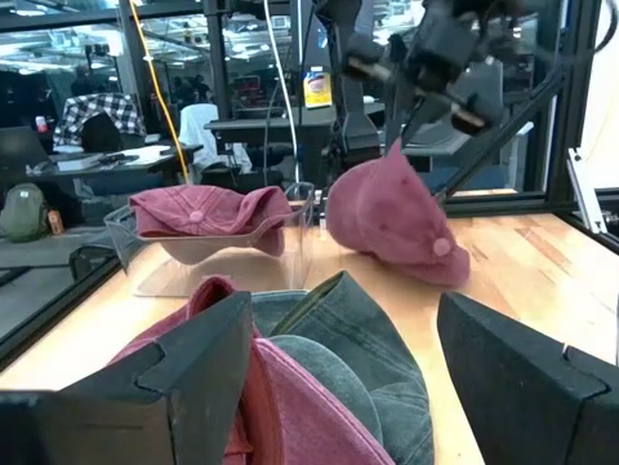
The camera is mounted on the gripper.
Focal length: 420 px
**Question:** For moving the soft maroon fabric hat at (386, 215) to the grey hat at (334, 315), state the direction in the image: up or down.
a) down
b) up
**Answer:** a

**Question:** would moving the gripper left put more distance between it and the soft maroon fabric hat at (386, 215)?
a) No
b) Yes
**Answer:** b

